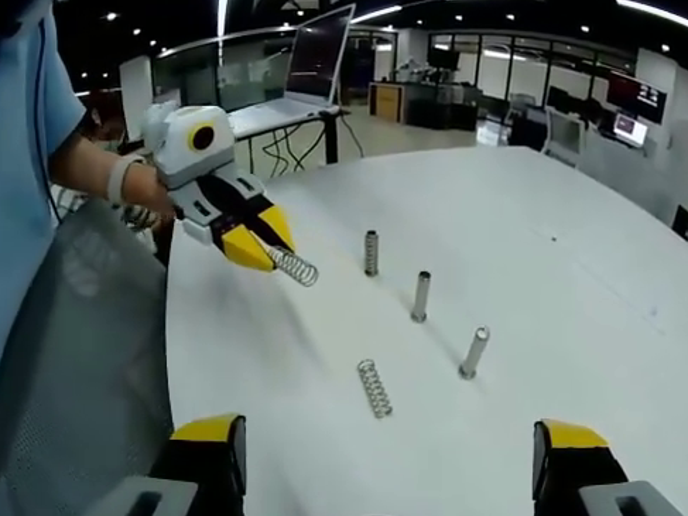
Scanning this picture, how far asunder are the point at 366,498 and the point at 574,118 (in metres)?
2.735

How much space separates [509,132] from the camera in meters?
4.005

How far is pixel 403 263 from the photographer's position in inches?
15.03

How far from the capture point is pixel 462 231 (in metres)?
0.443

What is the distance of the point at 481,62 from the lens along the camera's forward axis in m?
4.436

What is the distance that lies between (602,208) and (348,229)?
2.148 feet

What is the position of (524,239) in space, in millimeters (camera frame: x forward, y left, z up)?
(422, -290, 37)

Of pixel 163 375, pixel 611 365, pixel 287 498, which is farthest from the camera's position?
pixel 163 375

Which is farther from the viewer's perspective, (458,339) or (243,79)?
(243,79)

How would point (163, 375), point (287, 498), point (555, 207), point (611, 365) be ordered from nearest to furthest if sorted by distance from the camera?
point (287, 498)
point (611, 365)
point (163, 375)
point (555, 207)

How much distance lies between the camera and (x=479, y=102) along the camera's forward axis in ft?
15.038

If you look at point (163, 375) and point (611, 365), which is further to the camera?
point (163, 375)

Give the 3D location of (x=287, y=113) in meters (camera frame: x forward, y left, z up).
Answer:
(0.602, 0.131, 0.319)

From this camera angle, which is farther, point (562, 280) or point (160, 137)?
point (562, 280)

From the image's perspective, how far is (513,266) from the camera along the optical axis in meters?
0.366

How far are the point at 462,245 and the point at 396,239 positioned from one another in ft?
0.320

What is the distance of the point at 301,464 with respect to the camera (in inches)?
7.39

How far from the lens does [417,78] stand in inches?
178.81

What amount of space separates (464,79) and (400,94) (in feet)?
5.468

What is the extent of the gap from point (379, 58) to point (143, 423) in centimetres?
650.7

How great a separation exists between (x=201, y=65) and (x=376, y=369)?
6431 millimetres

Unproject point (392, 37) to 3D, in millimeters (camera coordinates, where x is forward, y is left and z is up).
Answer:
(4825, -773, 4523)

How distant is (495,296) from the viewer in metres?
0.322
